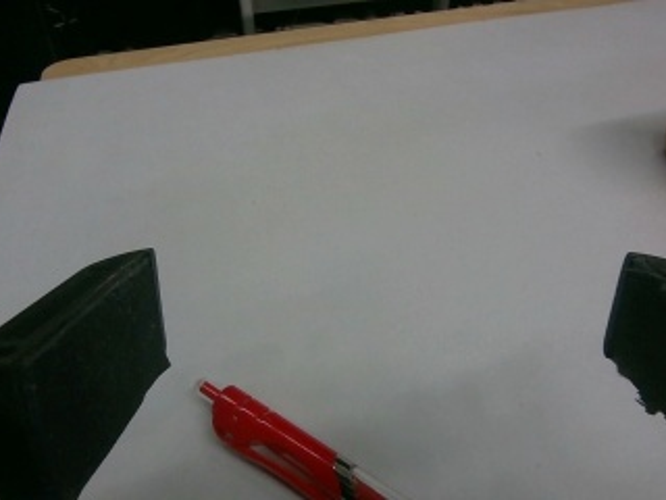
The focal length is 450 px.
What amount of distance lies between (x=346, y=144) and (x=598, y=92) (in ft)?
0.640

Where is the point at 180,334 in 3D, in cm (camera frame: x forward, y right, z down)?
(18.0, -6.1, 3.3)

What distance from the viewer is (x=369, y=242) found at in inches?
8.43

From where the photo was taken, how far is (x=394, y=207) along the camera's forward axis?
23.3 centimetres

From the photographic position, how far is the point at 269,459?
0.139m

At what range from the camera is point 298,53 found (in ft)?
1.238

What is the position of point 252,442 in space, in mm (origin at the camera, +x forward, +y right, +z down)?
(140, -25, 60)

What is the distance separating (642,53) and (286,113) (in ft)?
1.001

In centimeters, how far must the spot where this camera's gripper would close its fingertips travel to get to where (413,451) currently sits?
6.8

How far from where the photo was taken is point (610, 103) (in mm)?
308

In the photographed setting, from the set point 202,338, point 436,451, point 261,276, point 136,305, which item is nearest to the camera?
point 136,305

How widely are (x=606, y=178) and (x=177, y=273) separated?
23.2 cm

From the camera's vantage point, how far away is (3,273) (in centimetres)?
20.5

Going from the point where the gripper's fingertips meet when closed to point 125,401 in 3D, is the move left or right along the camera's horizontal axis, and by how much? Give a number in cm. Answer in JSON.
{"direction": "left", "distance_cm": 4.7}

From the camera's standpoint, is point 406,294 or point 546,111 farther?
point 546,111

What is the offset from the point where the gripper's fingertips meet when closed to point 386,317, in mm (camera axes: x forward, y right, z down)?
(70, 10, 20)

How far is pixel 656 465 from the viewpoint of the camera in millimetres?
140

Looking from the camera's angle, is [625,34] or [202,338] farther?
[625,34]

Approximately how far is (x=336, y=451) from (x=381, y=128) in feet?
0.672

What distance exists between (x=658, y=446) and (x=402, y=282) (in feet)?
0.345

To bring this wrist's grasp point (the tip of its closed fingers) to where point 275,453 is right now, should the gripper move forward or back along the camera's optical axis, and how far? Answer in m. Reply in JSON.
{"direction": "forward", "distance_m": 0.025}

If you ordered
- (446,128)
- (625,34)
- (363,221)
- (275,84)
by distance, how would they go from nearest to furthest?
(363,221) → (446,128) → (275,84) → (625,34)

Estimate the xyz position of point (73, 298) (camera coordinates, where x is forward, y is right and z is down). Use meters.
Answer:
(0.070, -0.040, 0.008)

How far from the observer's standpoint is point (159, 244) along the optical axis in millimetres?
216

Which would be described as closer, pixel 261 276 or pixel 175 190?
pixel 261 276

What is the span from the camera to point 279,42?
17.58 inches

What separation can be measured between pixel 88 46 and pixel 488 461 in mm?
1937
